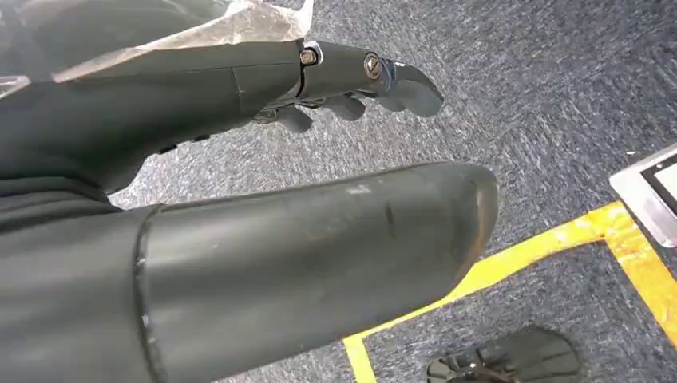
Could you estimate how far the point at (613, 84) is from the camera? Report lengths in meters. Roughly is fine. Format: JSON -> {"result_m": 0.42}
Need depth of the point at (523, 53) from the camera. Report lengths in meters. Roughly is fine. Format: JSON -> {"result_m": 0.47}
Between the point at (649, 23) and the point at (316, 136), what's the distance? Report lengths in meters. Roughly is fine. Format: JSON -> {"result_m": 0.48}
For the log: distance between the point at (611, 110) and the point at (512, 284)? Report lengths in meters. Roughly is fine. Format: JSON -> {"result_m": 0.25}
